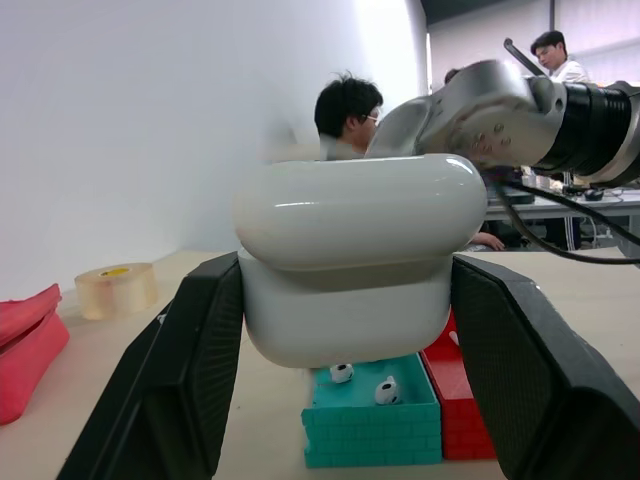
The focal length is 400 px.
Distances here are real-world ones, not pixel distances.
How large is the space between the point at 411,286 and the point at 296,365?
3.3cm

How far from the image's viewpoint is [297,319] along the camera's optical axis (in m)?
0.089

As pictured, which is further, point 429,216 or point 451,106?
point 451,106

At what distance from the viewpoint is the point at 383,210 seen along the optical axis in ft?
0.252

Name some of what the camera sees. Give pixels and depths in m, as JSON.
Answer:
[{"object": "case", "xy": [350, 260], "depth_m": 0.081}]

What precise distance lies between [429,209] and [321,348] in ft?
0.131

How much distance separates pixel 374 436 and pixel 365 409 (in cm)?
1.7

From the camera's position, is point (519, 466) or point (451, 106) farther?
point (451, 106)

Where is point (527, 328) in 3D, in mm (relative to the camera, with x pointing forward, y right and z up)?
(65, 35, -14)

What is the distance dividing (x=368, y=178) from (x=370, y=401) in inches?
8.77

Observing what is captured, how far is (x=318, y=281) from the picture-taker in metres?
0.088

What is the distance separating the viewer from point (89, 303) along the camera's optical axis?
0.497 meters

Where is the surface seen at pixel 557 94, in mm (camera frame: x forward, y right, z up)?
(230, 143, 88)

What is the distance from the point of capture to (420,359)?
0.860ft

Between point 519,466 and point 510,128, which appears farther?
point 510,128

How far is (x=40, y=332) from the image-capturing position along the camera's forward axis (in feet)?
1.080

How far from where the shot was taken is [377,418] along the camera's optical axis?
0.210 meters

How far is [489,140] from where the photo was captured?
0.767 ft
